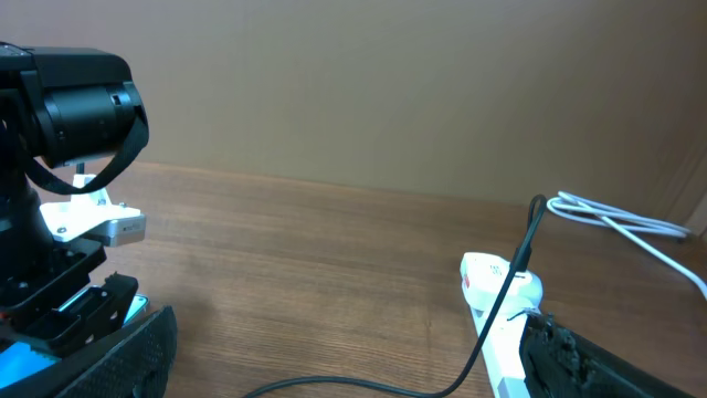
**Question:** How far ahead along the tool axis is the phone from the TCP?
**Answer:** 0.112 m

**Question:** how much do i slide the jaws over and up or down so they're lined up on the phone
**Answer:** left 0.237 m and down 0.145 m

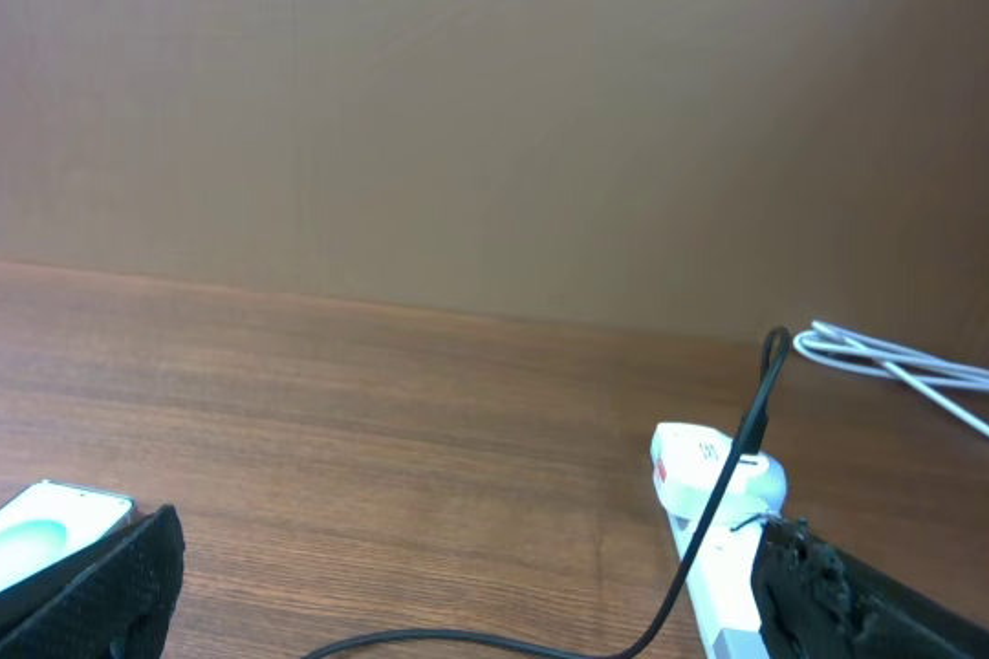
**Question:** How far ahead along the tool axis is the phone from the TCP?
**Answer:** 0.177 m

